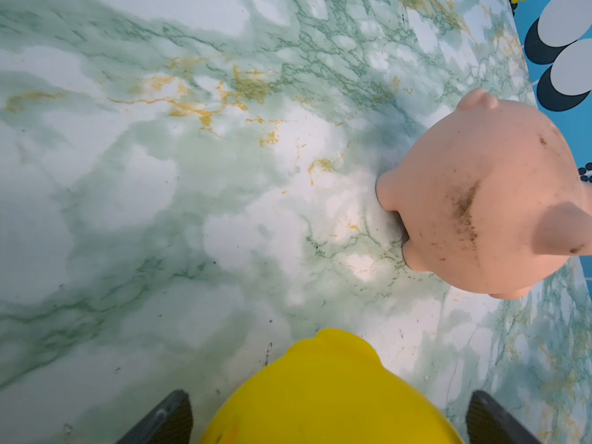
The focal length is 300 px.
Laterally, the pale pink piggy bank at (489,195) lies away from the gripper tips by 3.2 in right.
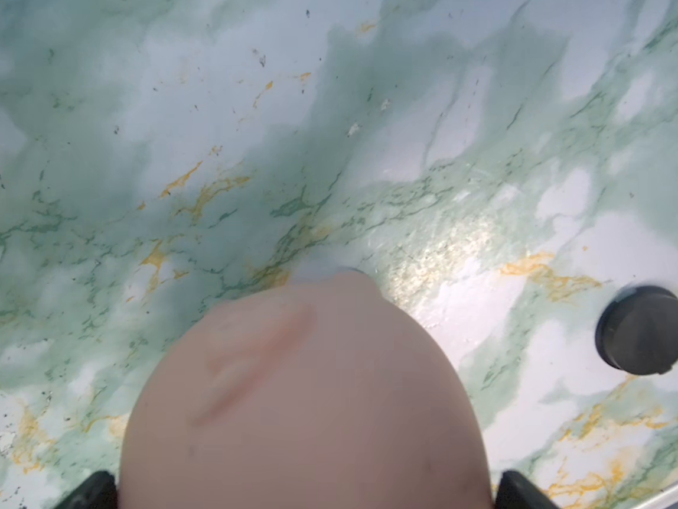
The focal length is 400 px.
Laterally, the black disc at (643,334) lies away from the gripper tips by 5.4 in right.
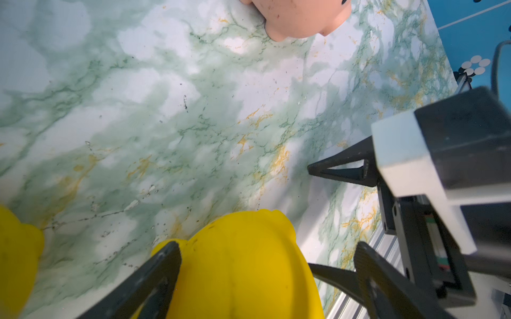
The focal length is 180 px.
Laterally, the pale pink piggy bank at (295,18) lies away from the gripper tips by 1.1 in right.
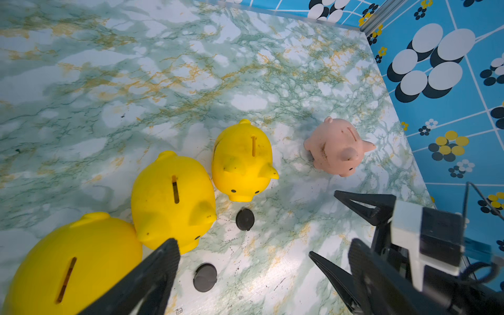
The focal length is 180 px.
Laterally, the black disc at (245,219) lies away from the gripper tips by 1.0 in left.
